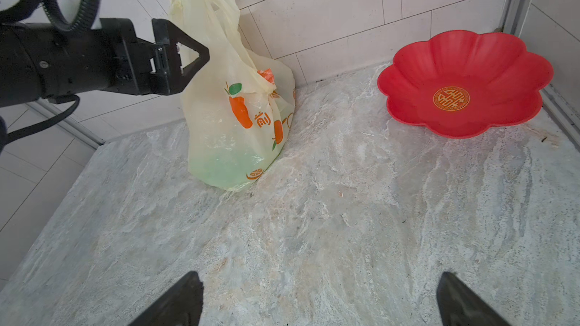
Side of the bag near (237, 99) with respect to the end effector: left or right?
Left.
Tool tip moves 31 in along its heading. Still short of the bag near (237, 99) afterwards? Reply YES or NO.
NO.
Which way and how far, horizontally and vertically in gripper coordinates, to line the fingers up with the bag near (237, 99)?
Left by 5.9 in, then down by 1.6 in.
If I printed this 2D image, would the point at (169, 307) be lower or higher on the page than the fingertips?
Lower.
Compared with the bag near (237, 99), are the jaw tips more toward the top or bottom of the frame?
Bottom.
